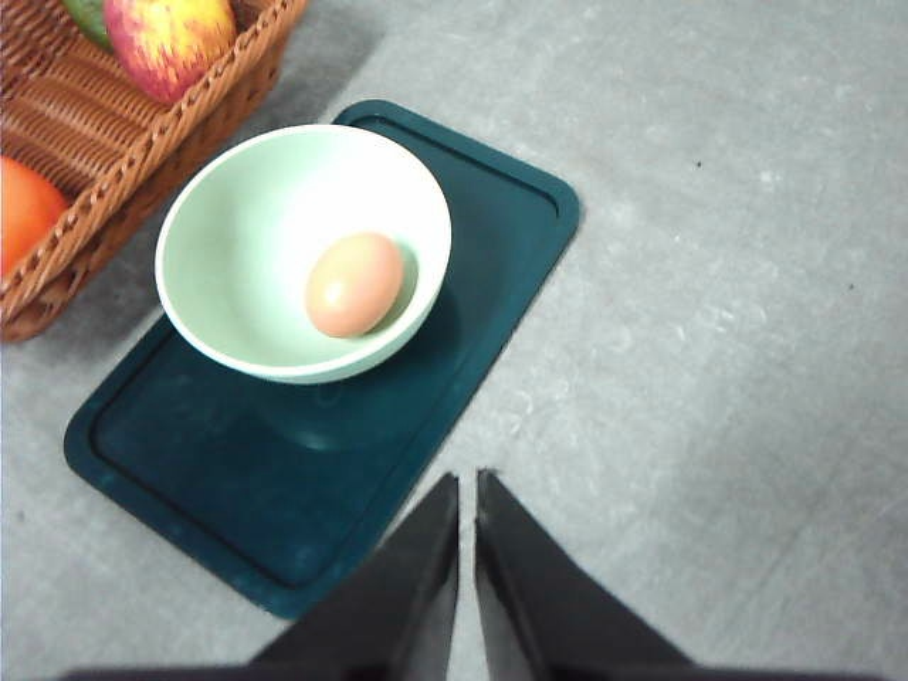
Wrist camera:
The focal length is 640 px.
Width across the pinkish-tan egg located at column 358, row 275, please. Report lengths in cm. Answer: 4.2
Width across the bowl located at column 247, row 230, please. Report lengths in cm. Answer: 13.2
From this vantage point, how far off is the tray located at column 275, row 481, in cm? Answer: 30.7
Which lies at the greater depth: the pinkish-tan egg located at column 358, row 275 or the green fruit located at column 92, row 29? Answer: green fruit
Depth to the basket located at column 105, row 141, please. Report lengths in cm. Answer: 39.0
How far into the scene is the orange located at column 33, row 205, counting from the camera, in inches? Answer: 12.5
